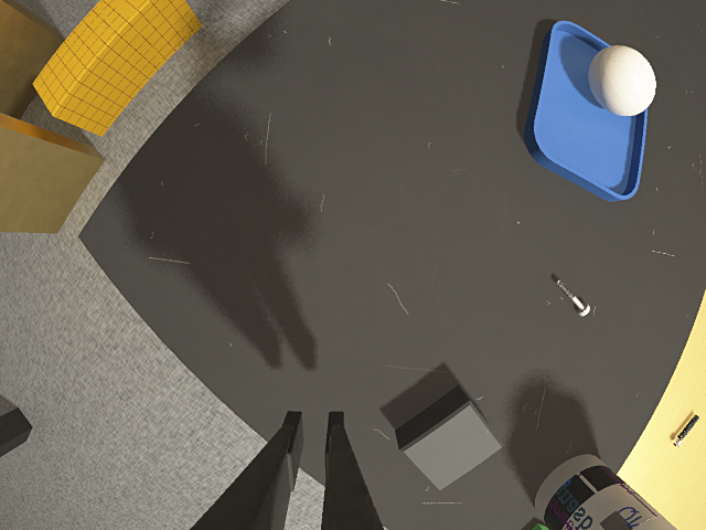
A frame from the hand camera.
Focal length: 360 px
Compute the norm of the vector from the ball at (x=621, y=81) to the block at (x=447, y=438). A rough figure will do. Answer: ~19 cm.
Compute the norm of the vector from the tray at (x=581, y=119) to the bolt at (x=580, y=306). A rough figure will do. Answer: ~10 cm.
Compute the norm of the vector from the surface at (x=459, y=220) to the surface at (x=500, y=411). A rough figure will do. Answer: ~10 cm.
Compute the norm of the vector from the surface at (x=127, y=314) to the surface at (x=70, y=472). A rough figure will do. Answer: ~97 cm.
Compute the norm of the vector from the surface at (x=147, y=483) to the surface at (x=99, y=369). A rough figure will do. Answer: ~51 cm.
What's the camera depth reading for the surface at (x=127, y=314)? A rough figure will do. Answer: ~109 cm.
